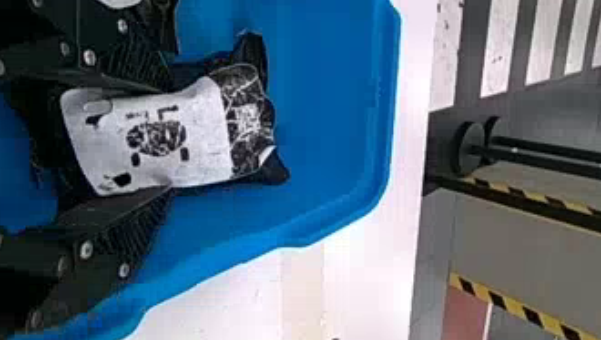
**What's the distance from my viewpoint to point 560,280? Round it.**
Point 560,280 sits 81 inches from the camera.

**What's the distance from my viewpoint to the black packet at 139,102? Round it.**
The black packet at 139,102 sits 7 inches from the camera.

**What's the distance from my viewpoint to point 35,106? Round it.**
Point 35,106 sits 6 inches from the camera.

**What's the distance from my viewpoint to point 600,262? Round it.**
Point 600,262 sits 75 inches from the camera.

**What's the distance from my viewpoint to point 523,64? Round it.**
Point 523,64 sits 104 inches from the camera.

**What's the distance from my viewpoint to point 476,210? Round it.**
Point 476,210 sits 91 inches from the camera.

